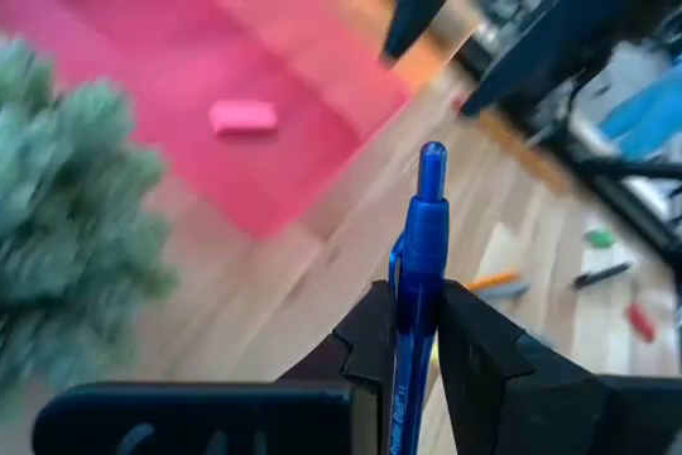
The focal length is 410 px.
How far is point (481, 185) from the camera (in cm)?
46.4
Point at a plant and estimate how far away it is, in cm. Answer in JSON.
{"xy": [71, 271], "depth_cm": 12.5}
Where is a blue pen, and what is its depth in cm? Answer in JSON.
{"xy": [422, 245], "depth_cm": 9.4}
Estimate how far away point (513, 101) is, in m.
0.56
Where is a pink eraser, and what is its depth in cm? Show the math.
Position in the image: (240, 115)
Endpoints: (210, 118), (275, 114)
Span in the image = √((275 - 210)² + (118 - 114)²) = 65 px
Actual span ≈ 5.5 cm
Depth = focal length × actual span / span in the image = 410 × 5.5 / 65 = 34.7 cm
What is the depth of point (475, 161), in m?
0.48
